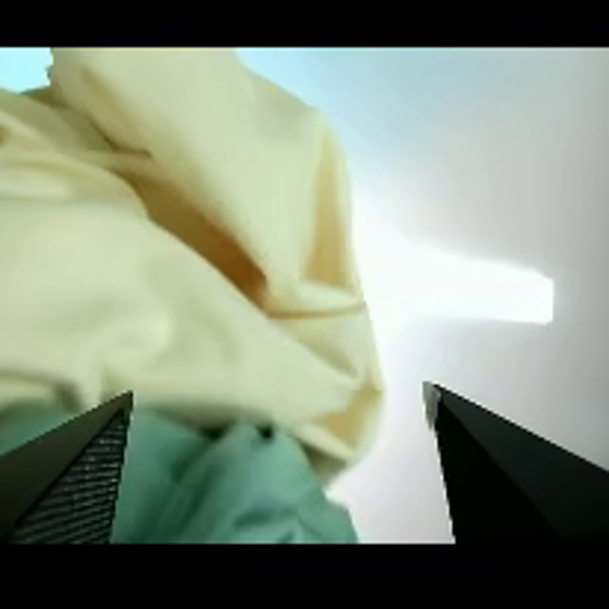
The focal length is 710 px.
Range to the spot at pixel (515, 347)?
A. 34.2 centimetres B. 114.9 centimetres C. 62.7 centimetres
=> A. 34.2 centimetres
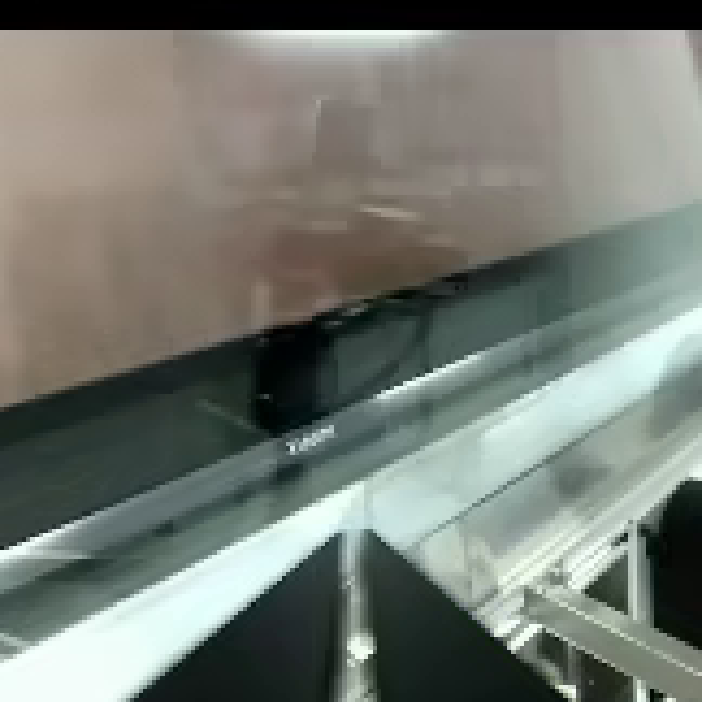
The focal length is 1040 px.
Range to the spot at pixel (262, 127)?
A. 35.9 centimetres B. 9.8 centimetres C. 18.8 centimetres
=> A. 35.9 centimetres
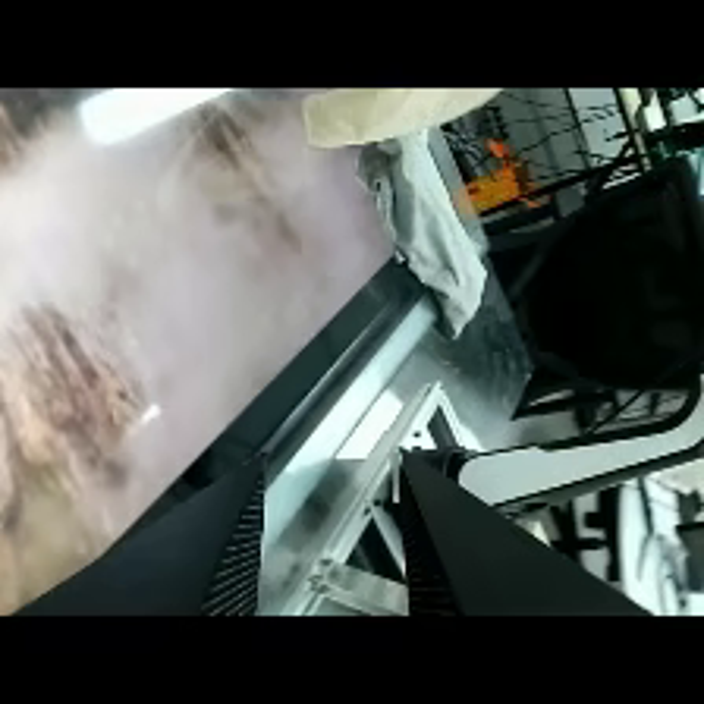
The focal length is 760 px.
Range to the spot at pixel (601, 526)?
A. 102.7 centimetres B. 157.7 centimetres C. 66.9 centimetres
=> B. 157.7 centimetres
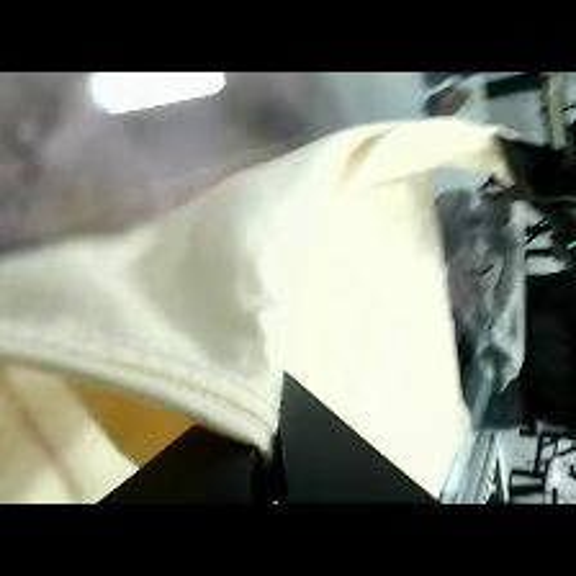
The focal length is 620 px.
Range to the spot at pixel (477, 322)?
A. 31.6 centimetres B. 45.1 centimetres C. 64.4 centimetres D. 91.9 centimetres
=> D. 91.9 centimetres
